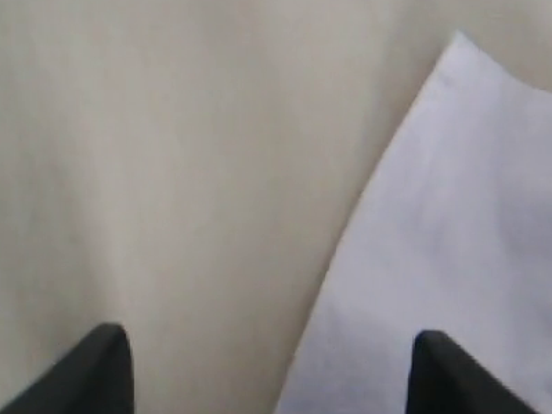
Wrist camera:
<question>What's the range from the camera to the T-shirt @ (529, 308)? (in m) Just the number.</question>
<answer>0.165</answer>
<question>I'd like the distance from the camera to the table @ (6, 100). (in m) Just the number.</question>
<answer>0.139</answer>
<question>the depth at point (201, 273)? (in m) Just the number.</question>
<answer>0.141</answer>
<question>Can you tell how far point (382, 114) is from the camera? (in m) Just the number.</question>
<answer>0.170</answer>
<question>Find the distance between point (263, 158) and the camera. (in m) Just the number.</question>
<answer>0.155</answer>
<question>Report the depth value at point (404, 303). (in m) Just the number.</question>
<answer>0.154</answer>
